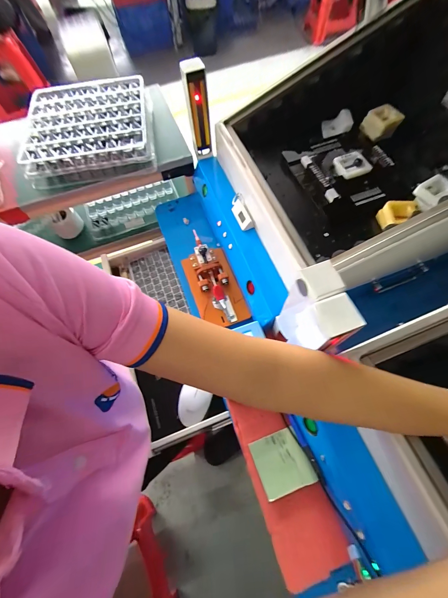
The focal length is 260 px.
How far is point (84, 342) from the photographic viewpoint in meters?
0.19

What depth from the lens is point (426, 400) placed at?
240mm

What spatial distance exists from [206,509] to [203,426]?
2.205 ft

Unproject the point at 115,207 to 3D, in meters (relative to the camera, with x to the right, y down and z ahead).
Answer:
(-0.296, -0.251, 0.703)

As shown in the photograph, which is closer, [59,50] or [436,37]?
[436,37]

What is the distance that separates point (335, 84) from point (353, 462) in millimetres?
637

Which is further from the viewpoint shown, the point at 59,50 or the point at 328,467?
the point at 59,50

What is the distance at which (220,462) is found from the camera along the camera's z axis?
0.94 meters

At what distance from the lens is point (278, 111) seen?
50.5 centimetres

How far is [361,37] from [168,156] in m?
0.41

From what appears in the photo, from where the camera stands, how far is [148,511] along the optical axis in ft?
2.84

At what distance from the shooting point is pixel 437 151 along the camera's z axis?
0.50 meters

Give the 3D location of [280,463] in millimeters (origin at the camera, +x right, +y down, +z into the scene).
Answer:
(85, 245, 383)

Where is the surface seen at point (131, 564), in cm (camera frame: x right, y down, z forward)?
(-30.9, 88.8, 86.3)

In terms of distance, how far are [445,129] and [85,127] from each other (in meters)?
0.70

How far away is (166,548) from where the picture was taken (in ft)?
2.76

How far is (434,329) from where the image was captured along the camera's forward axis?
29.2 cm

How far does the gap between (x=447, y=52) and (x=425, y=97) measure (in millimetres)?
64

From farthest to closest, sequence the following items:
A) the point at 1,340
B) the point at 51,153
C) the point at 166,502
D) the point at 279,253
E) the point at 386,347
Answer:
1. the point at 166,502
2. the point at 51,153
3. the point at 279,253
4. the point at 386,347
5. the point at 1,340

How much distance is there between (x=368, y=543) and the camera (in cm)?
30.2

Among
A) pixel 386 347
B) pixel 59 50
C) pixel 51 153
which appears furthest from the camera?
pixel 59 50

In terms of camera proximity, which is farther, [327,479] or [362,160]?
[362,160]

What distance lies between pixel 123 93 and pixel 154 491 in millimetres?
1189
